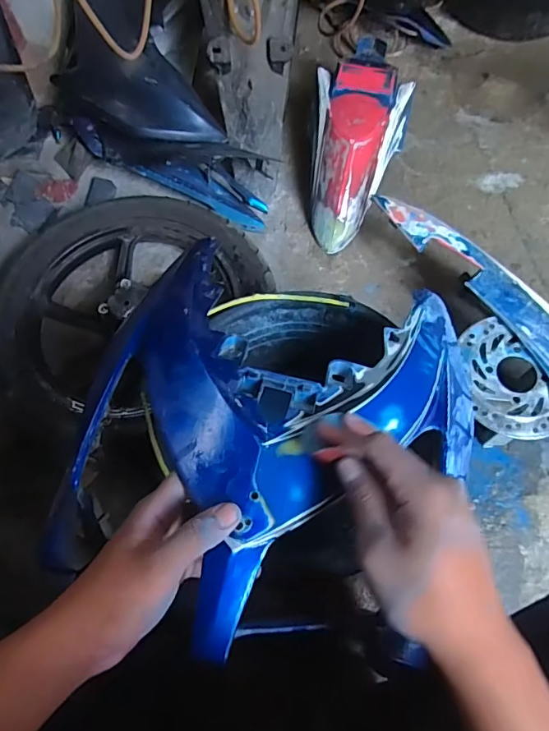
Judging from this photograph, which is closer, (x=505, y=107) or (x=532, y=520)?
(x=532, y=520)

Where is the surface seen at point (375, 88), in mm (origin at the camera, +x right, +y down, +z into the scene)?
(190, -520, 908)

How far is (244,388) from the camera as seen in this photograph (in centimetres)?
38.9

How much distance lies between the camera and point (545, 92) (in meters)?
1.11

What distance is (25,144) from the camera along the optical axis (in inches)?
41.16

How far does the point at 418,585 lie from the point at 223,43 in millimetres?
892

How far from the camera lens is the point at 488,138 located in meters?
1.06

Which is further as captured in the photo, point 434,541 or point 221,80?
point 221,80

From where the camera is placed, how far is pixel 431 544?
0.26 m

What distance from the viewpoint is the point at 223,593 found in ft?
0.99

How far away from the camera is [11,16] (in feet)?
3.40

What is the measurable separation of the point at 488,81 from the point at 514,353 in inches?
30.72

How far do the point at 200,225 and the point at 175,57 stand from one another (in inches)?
18.88

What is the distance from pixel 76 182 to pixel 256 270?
463 mm

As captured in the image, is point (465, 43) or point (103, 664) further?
point (465, 43)

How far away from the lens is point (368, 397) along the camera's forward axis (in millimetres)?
398

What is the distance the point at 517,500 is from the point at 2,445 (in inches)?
31.38

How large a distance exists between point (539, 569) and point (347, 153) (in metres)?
0.76

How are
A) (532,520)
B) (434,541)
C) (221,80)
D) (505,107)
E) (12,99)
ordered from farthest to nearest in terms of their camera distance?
(505,107) → (12,99) → (221,80) → (532,520) → (434,541)

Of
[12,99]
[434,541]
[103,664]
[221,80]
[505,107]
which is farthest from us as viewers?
[505,107]

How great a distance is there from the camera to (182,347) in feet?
1.39

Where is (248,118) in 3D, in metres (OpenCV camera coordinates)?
(-0.048, -0.460, 0.904)

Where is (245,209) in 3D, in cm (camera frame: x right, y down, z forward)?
(-5.7, -30.7, 95.0)
